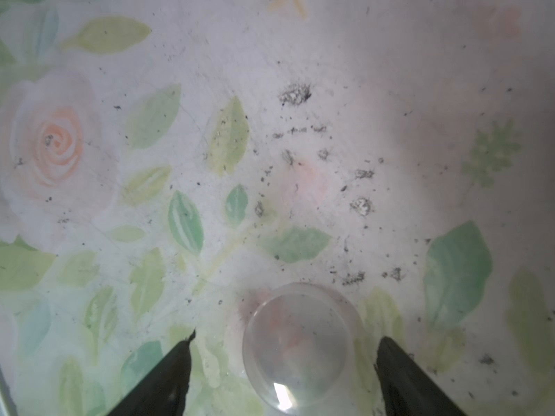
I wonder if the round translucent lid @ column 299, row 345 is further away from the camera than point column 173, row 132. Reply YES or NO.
NO
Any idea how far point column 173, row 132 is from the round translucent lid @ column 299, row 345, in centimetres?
around 13.3 centimetres
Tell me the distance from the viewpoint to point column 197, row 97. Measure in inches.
around 5.6 inches
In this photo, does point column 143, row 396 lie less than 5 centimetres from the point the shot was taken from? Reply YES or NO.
NO
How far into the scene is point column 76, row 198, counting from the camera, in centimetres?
around 15.0 centimetres
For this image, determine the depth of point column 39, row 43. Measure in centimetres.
around 16.6 centimetres
